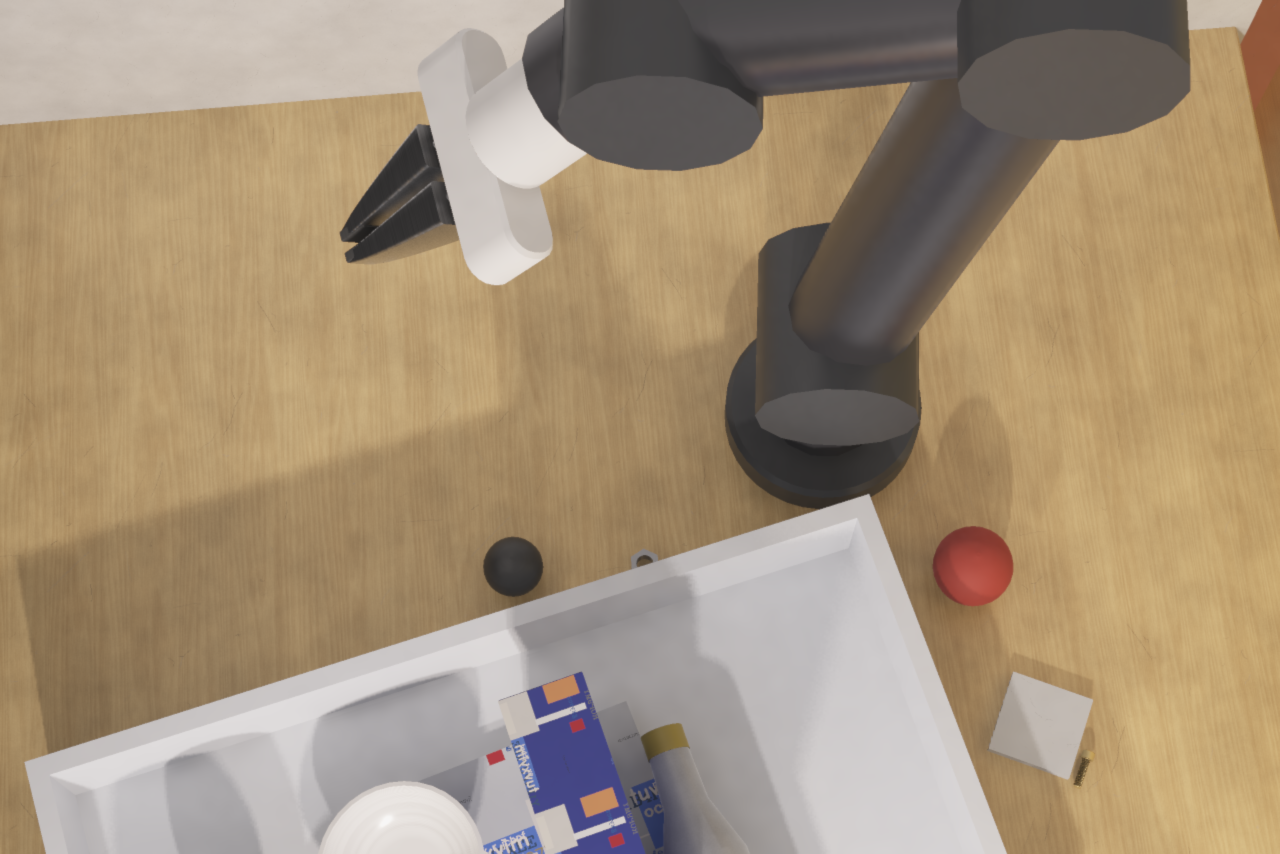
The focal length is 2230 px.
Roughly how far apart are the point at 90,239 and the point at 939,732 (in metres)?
0.740

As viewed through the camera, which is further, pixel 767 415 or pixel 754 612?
pixel 754 612

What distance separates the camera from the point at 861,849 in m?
1.538

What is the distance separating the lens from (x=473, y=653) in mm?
1548

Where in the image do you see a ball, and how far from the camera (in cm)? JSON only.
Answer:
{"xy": [513, 566], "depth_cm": 156.8}

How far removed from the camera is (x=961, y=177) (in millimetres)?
1180

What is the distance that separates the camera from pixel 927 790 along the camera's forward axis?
1552mm

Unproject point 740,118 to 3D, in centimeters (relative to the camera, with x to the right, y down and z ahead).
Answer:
(5.3, -16.2, 117.0)

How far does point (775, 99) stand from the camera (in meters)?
1.740

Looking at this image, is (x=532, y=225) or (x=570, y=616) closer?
(x=532, y=225)

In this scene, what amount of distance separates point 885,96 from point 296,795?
2.285 feet

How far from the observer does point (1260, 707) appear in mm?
1574

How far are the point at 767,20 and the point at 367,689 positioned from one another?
63.0 centimetres

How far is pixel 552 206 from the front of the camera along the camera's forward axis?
5.608 ft

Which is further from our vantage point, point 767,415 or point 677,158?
point 767,415

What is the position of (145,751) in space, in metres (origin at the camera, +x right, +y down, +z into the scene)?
(-0.334, 0.219, 1.509)

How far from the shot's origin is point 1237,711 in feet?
5.161

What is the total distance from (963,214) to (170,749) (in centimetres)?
67.4
